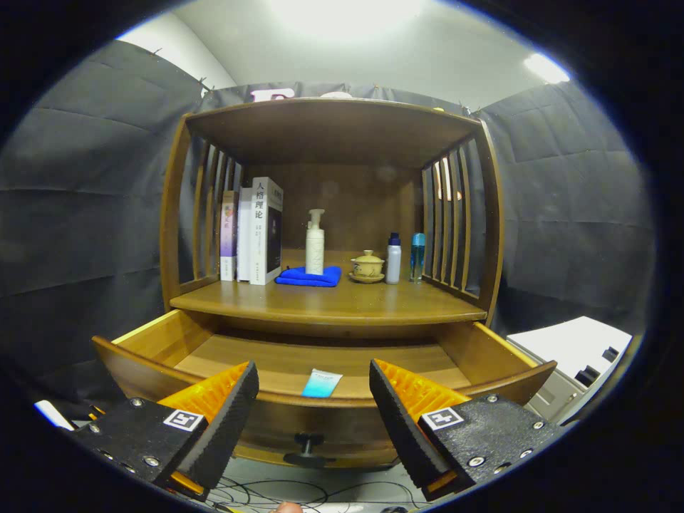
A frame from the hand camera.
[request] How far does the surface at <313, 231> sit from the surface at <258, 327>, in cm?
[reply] 28.0
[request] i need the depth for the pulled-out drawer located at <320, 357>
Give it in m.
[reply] 0.382
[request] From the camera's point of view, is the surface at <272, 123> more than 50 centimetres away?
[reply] No.
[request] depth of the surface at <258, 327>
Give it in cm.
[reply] 45.6
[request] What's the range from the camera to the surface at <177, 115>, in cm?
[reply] 75.5
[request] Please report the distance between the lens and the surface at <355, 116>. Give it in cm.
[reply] 34.2
